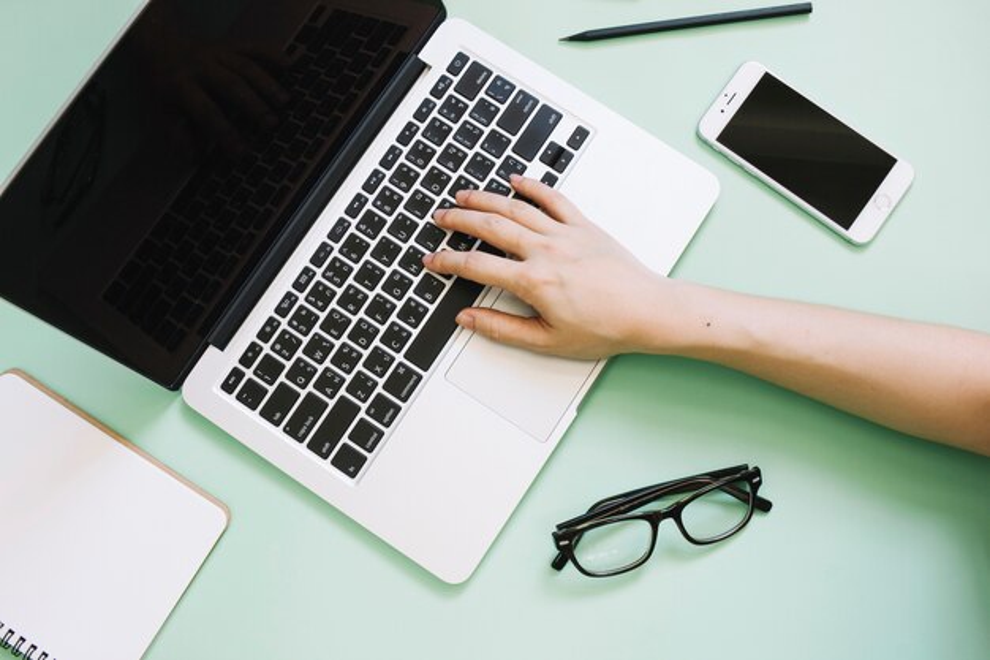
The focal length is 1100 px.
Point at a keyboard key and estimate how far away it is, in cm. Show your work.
Position in the image: (442, 323)
Edges: (413, 364), (470, 280)
Apparent size = sqrt((470 - 413)^2 + (364 - 280)^2) = 102 px
Physical size ≈ 6.7 cm
Distance from the camera = focal length * physical size / apparent size = 1100 * 6.7 / 102 = 72.3 cm
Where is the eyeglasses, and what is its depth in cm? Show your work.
Position in the image: (639, 527)
Edges: (554, 557), (761, 483)
Apparent size = sqrt((761 - 554)^2 + (557 - 483)^2) = 220 px
Physical size ≈ 14.4 cm
Distance from the camera = focal length * physical size / apparent size = 1100 * 14.4 / 220 = 72.0 cm
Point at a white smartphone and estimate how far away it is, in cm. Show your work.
Position in the image: (805, 154)
Edges: (720, 95), (891, 211)
Apparent size = sqrt((891 - 720)^2 + (211 - 95)^2) = 207 px
Physical size ≈ 14.1 cm
Distance from the camera = focal length * physical size / apparent size = 1100 * 14.1 / 207 = 74.9 cm
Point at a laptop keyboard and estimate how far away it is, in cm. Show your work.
Position in the image: (385, 277)
Edges: (287, 439), (514, 84)
Apparent size = sqrt((514 - 287)^2 + (439 - 84)^2) = 421 px
Physical size ≈ 28.0 cm
Distance from the camera = focal length * physical size / apparent size = 1100 * 28.0 / 421 = 73.2 cm
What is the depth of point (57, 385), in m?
0.75
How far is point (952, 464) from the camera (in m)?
0.73
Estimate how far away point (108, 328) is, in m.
0.67
